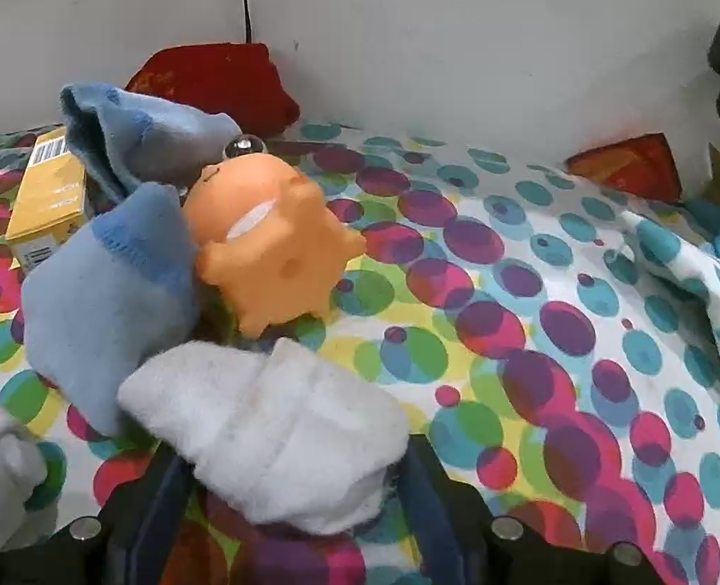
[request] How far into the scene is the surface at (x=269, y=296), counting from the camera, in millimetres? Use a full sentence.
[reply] The surface at (x=269, y=296) is at a depth of 132 millimetres.
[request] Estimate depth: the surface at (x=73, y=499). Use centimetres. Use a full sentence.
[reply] The range from the camera to the surface at (x=73, y=499) is 10.0 centimetres.
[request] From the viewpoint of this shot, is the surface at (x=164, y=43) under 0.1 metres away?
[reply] no
